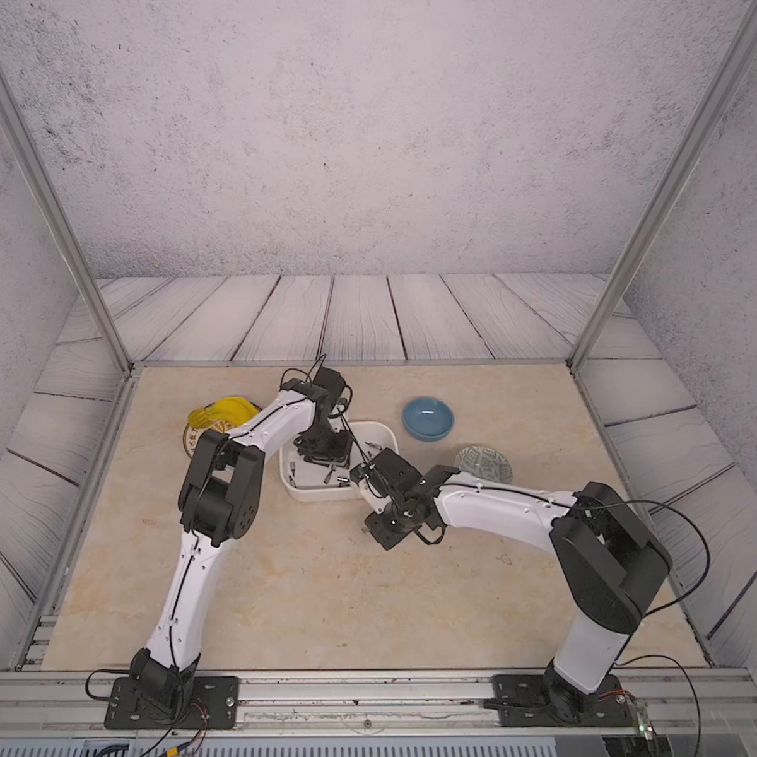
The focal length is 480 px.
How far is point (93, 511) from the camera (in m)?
0.98
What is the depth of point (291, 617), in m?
0.83
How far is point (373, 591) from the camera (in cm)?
86.2
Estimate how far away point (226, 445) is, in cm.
63.9
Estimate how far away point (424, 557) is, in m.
0.90
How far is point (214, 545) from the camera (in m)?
0.62
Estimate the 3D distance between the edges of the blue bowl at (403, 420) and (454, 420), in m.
0.12
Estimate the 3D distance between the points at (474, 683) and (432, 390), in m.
0.63
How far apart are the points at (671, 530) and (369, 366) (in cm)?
73.1
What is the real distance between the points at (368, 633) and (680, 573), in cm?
62.4
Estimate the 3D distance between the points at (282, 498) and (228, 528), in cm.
37.6
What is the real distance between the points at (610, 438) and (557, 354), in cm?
25.3
